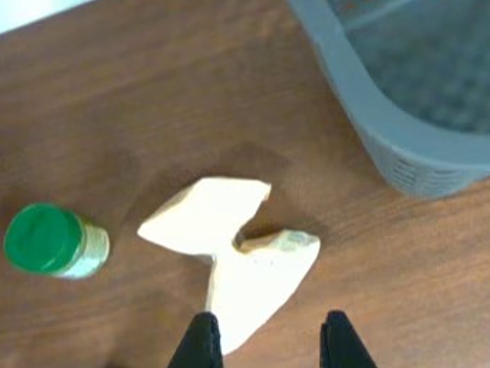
How much is the width of the bottle @ (56, 245)? (in cm) Round it.
=> Around 6 cm, I'd say.
how long is the bottle @ (56, 245)
(in cm) Round it.
=> 10 cm end to end.
